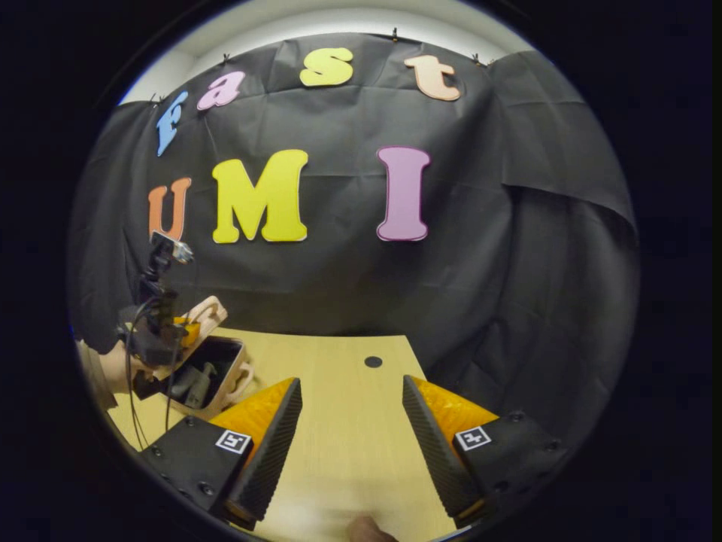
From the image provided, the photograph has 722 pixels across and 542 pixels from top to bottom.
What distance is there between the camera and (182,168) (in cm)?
67.1

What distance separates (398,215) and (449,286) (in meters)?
0.334

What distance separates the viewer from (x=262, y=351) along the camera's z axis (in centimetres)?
72.8

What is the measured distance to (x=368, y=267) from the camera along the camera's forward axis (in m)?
0.787

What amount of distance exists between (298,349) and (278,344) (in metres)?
0.079

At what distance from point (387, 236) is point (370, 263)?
10.9 cm

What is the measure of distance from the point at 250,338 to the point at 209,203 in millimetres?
569

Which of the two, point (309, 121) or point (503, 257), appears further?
point (503, 257)

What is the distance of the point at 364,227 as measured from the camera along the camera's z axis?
74.4cm

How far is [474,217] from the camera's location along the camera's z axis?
2.595ft

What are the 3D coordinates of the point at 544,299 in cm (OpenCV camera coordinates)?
(66.3, 9.3, 70.3)

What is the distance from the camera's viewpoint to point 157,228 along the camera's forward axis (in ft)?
2.369

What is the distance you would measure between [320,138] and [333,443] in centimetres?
93.5

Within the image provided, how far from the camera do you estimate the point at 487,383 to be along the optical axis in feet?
2.993

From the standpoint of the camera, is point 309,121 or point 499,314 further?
point 499,314

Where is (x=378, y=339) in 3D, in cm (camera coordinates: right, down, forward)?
(6.7, 28.1, 86.8)

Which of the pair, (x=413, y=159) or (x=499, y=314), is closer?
(x=413, y=159)

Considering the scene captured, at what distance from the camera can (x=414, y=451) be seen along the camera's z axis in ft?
1.284

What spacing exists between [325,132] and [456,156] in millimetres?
434

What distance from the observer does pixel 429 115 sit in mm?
662

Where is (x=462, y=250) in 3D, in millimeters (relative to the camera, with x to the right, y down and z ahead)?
(355, -89, 818)
